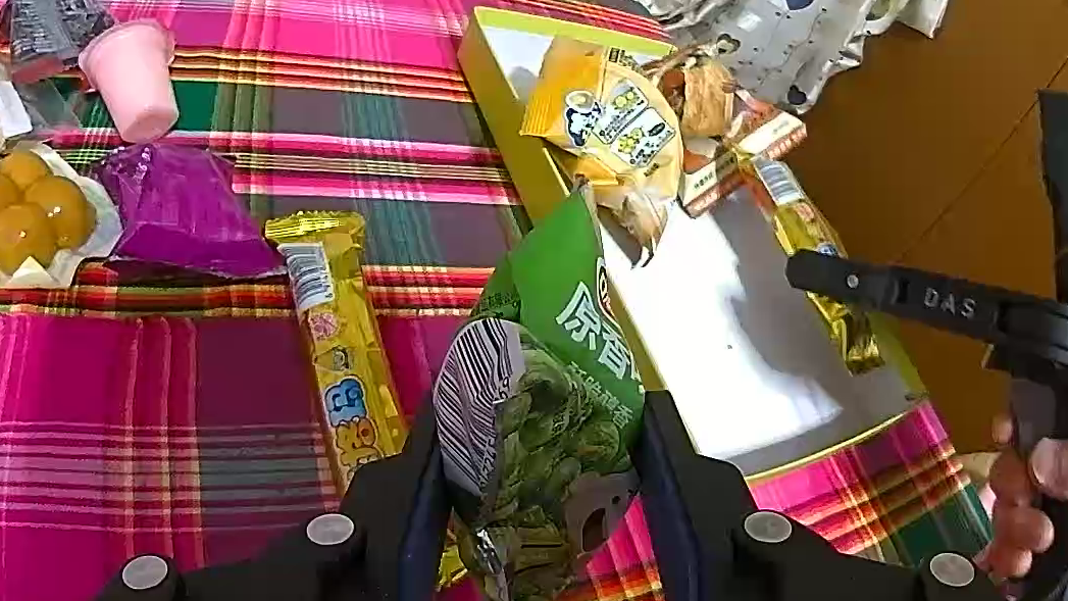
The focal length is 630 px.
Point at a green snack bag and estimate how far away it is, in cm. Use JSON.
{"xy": [536, 396], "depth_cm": 9.3}
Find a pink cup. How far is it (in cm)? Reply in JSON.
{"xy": [128, 60], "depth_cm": 20.8}
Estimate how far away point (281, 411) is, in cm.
18.0
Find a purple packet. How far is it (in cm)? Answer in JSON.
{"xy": [185, 216], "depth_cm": 17.6}
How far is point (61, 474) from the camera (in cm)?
13.4
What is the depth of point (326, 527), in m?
0.08
